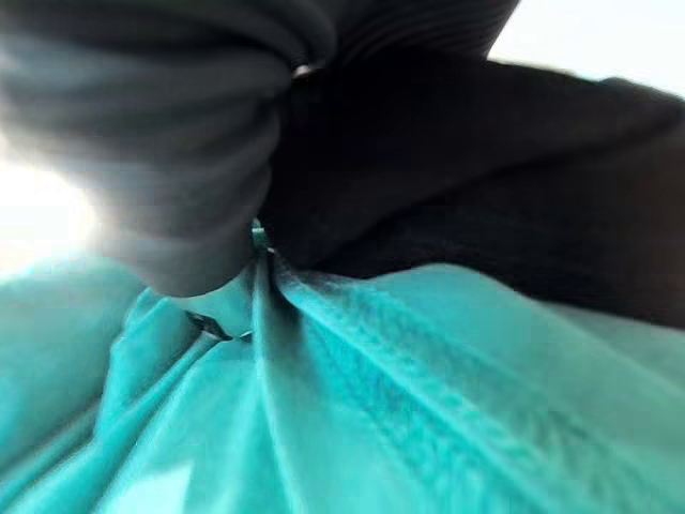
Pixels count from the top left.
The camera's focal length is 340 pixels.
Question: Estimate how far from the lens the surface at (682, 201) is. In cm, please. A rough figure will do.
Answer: 10

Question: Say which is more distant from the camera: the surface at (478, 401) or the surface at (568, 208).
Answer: surface at (568, 208)

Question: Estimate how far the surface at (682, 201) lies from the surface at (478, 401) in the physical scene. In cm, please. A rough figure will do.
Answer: 10

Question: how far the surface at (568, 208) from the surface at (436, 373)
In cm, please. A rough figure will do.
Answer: 8

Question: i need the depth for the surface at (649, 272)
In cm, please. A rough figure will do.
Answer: 10

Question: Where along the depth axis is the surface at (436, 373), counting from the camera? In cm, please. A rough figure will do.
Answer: 7

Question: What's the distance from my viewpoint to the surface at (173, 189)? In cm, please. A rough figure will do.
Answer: 6

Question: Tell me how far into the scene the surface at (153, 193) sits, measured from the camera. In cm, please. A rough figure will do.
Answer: 6

